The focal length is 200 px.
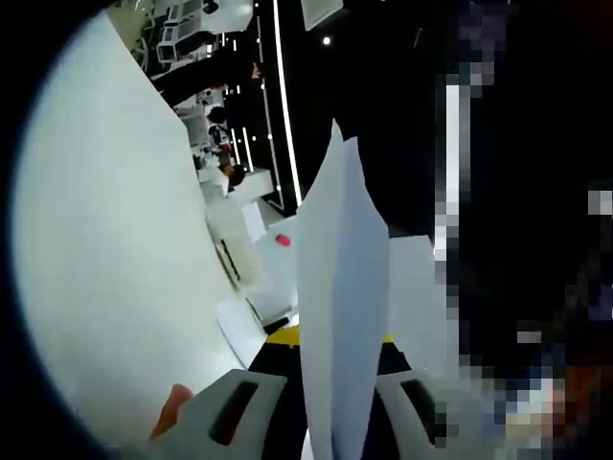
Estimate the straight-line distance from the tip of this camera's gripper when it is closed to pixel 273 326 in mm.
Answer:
1493

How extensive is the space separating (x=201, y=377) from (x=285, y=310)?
167.3 centimetres

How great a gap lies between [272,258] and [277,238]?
0.157 meters

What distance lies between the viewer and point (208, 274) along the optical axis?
352mm

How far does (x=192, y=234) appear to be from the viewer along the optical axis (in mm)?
345

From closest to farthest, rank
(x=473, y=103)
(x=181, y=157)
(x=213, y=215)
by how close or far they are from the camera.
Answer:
1. (x=181, y=157)
2. (x=213, y=215)
3. (x=473, y=103)

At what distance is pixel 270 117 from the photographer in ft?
14.608

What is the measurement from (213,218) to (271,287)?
0.882 metres

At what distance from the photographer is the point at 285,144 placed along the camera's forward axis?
4.411 metres

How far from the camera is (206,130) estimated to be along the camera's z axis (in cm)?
166.7

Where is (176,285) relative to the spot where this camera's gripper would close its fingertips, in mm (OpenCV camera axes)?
(-143, 2, 32)

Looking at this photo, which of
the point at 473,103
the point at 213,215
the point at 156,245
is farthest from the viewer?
the point at 473,103

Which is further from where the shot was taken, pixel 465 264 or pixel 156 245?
pixel 465 264

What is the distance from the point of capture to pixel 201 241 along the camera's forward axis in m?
0.423

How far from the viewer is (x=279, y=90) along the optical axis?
3.766 metres

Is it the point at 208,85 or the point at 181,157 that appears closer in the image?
the point at 181,157

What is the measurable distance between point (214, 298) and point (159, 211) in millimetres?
194

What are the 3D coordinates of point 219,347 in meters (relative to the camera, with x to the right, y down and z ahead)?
(-0.127, 0.142, 0.195)

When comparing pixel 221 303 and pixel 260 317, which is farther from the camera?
pixel 260 317

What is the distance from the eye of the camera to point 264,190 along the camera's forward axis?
18.380 ft

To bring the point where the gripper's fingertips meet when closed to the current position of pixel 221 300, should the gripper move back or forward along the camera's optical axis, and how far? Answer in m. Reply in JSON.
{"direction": "forward", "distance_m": 0.249}

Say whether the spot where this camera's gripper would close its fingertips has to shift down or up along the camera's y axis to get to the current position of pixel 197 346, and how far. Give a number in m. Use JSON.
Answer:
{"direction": "down", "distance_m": 0.053}

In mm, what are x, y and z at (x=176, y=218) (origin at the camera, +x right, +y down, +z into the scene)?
(-222, -21, 247)

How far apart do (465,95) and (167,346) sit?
94.01 inches

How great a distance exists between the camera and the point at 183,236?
25.9 cm

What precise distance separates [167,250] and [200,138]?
213.4 cm

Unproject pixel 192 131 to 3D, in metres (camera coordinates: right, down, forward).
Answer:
(-1.364, -1.040, 1.583)
